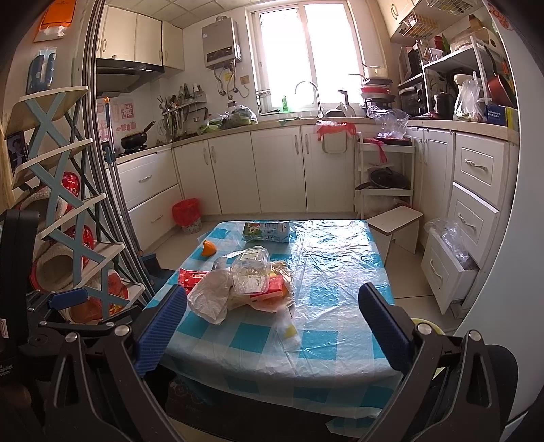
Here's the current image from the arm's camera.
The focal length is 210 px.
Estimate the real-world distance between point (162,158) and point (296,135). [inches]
43.1 inches.
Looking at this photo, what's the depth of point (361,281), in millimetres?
393 millimetres.
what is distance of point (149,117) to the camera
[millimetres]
1820 millimetres.
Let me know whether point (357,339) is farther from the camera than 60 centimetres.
Nope.
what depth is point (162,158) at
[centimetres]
150.1 centimetres.
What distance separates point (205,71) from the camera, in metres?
1.661 metres.
